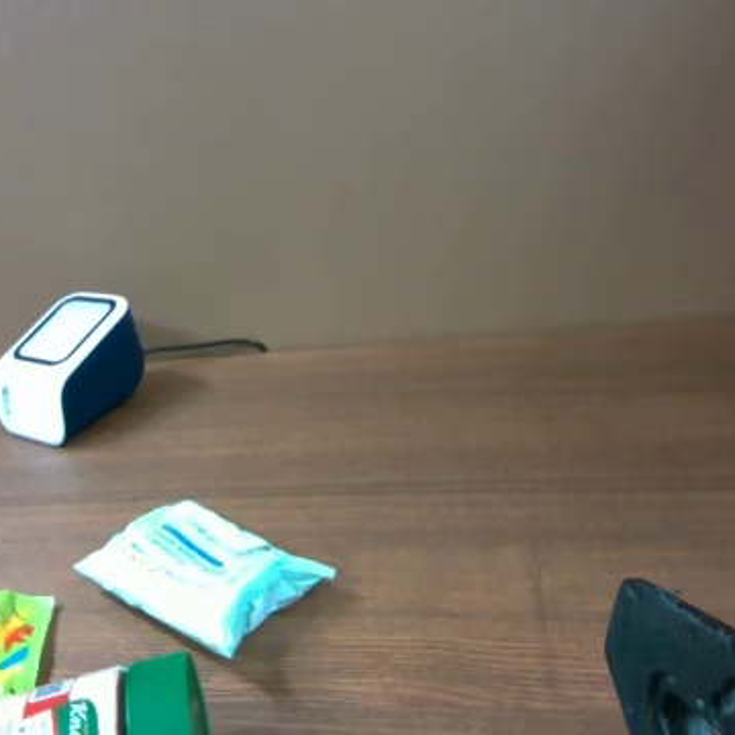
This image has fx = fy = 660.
Which side would I find the wipes packet at (188,568) on relative to my fingers, left or right?
A: right
B: left
B
gripper pushed 0.08 m where it points... still short of the wipes packet at (188,568)?
A: No
B: Yes
B
